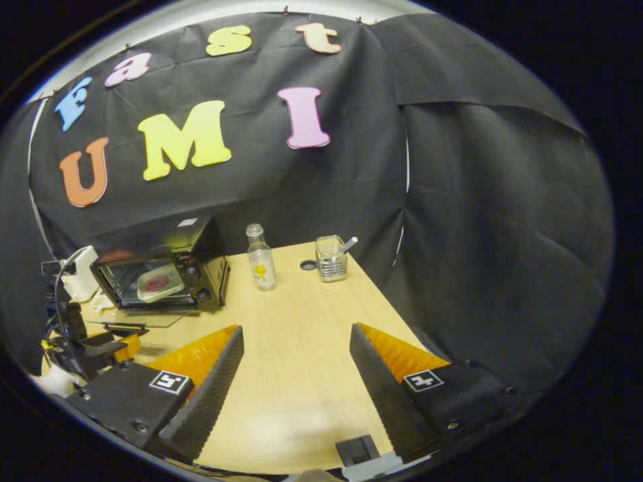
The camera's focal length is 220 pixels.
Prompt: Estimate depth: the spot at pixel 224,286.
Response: around 0.51 m

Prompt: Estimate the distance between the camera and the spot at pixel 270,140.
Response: around 0.67 m

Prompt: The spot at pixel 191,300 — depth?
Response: around 0.44 m

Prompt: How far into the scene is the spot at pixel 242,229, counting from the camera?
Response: around 0.77 m

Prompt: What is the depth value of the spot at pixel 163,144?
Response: around 0.55 m

